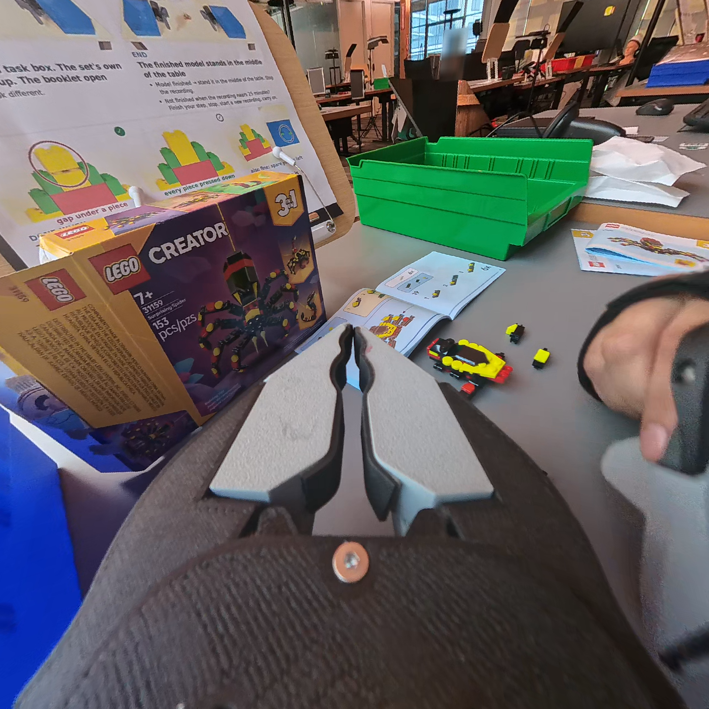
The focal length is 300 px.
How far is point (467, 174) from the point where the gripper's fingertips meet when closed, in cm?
31.0

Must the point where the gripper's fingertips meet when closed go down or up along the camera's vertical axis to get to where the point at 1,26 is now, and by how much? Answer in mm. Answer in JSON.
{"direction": "up", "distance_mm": 197}

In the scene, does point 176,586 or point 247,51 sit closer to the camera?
point 176,586

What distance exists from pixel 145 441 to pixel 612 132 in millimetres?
883

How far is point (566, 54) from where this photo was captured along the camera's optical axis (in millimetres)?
4337

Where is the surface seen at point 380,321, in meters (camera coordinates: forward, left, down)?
(0.290, -0.025, -0.032)

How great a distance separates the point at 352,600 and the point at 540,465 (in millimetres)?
186

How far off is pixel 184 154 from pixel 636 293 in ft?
1.11

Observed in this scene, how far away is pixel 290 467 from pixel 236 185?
0.714 feet

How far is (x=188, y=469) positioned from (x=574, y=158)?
0.59 m

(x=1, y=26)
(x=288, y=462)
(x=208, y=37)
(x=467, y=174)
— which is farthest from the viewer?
(x=467, y=174)

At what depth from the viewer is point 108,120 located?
0.740 ft

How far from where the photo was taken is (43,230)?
204 millimetres

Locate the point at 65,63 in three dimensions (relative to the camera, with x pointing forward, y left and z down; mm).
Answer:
(210, 205, -206)

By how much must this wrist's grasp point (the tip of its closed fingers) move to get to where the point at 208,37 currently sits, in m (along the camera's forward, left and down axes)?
(0.118, 0.133, -0.273)

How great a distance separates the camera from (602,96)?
4308 millimetres

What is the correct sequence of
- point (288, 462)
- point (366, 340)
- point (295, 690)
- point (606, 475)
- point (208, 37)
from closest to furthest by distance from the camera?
point (295, 690)
point (288, 462)
point (366, 340)
point (606, 475)
point (208, 37)

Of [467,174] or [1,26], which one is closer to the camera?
[1,26]

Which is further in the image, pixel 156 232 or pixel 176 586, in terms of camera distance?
pixel 156 232

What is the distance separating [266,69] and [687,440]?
0.43 m

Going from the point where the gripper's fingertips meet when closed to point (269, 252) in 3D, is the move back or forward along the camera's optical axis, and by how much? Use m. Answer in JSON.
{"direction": "forward", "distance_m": 0.072}

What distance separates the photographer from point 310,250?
259 millimetres

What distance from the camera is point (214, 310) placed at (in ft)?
0.67

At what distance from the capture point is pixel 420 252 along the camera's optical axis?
1.409ft

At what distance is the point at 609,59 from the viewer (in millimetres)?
4300

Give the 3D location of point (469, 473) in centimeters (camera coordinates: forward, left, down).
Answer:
(6.8, -2.6, 2.7)

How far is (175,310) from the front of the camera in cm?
18.4
